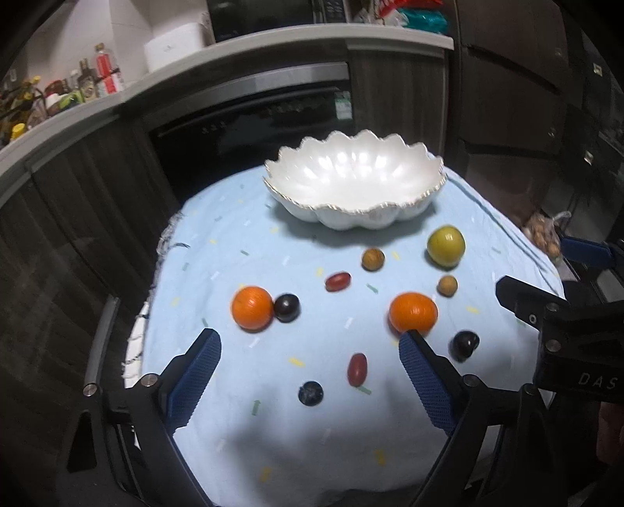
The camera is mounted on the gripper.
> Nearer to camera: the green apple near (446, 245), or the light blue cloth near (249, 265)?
the green apple
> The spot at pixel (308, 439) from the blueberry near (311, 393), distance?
about 41 millimeters
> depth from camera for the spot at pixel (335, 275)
about 260 millimeters
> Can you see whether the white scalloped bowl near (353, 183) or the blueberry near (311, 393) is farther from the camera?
the white scalloped bowl
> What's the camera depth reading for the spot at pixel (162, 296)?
about 282 millimeters
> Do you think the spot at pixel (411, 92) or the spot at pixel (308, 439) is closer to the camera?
the spot at pixel (308, 439)
